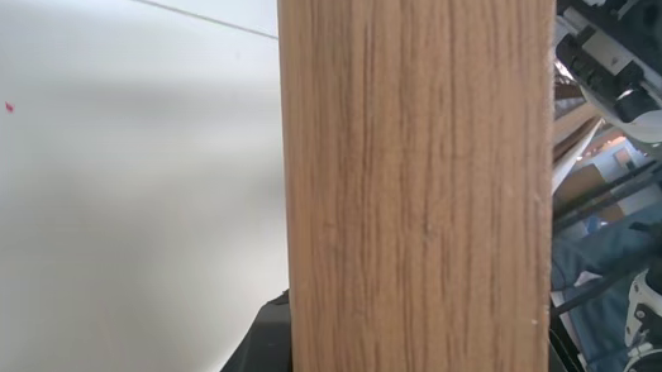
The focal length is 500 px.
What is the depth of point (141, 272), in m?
0.212
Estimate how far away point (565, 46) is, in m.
0.180
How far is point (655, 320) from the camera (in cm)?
28.8
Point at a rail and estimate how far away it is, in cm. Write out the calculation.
Position in the image: (415, 260)
Opposite edges: (289, 258), (548, 258)
Apparent size = 548 - 289 = 259 px
Physical size ≈ 3.2 cm
Depth = focal length × physical size / apparent size = 500 × 3.2 / 259 = 6.2 cm
